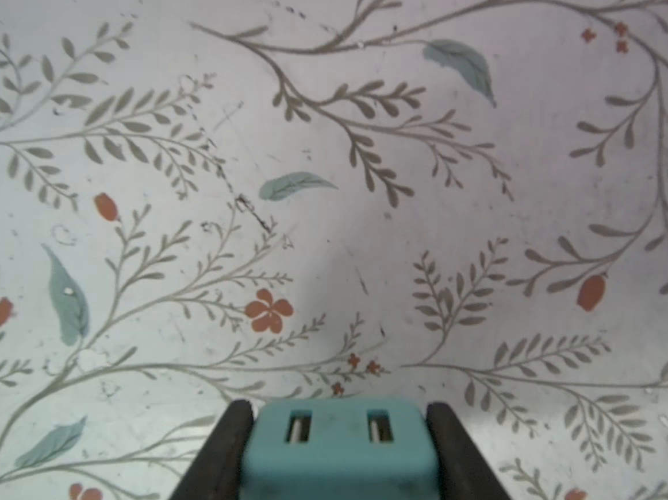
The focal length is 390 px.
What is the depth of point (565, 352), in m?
0.12
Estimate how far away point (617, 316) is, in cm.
12.1
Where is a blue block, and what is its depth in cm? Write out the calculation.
Pixel: (340, 495)
Edge pixels: (241, 479), (438, 479)
Size in pixels = 438 − 241 = 197 px
True size ≈ 3.8 cm
Distance = focal length × true size ÷ size in pixels = 390 × 3.8 ÷ 197 = 7.5 cm
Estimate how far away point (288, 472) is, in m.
0.07
